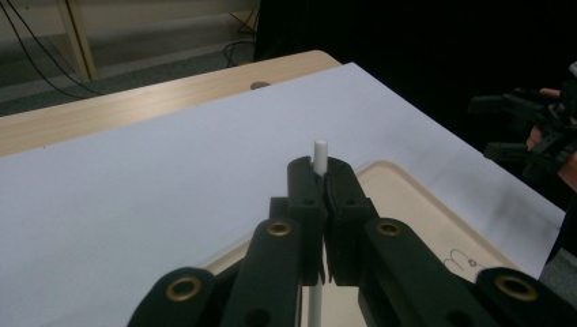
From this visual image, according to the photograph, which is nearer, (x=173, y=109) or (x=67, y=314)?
(x=67, y=314)

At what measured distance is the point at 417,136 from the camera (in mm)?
546

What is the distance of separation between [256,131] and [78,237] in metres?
0.261

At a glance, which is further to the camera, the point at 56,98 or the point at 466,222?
the point at 56,98

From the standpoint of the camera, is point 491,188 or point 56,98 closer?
point 491,188

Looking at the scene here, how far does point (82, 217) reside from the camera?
306mm

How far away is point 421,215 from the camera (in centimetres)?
41.4

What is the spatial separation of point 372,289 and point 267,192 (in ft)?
1.036

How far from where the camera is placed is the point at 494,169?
535mm

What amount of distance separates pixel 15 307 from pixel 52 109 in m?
0.285

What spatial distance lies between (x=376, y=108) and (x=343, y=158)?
7.11 inches

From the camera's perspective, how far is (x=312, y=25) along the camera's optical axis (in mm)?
1484

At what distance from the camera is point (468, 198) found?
0.465 meters

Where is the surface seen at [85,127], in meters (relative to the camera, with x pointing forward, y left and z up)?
(0.408, 0.283, 0.049)

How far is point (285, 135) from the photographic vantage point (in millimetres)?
465

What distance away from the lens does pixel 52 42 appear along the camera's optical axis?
1.248 meters

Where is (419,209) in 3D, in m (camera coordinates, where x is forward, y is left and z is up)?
(0.422, -0.190, -0.067)

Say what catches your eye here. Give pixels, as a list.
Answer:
- thin white stick (317,154)
